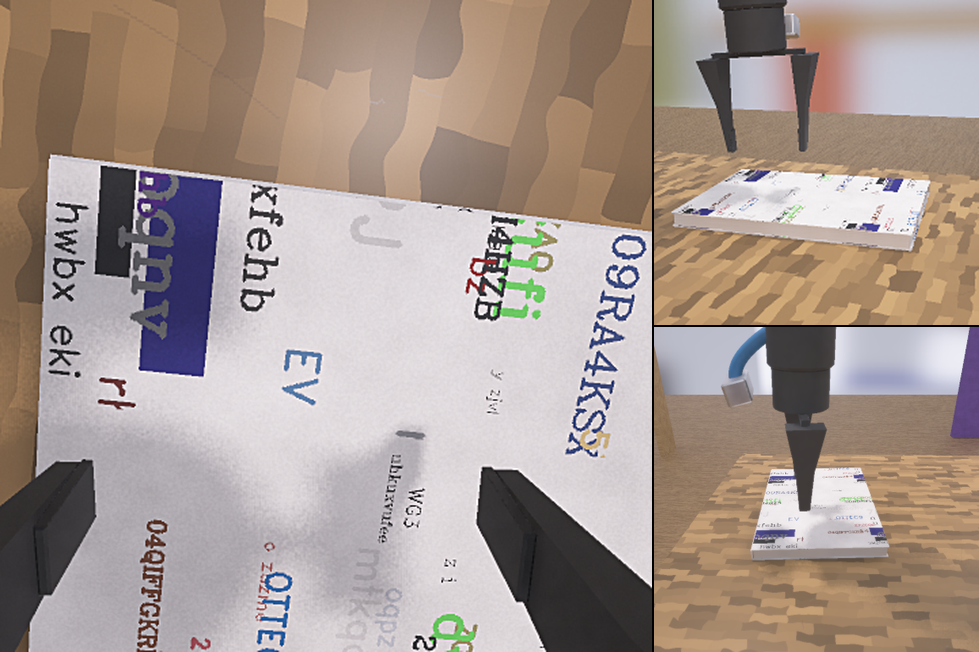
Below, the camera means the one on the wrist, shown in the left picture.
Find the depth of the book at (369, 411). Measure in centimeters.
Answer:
Maybe 16.8 cm.
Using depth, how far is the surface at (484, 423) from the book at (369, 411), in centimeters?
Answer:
Just about 3.1 cm.
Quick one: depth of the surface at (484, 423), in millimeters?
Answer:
171 mm or so.
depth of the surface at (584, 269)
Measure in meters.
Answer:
It's 0.164 m away.
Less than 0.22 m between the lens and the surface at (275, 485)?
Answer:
yep
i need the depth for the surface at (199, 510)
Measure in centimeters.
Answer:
I'd estimate 17.0 cm.
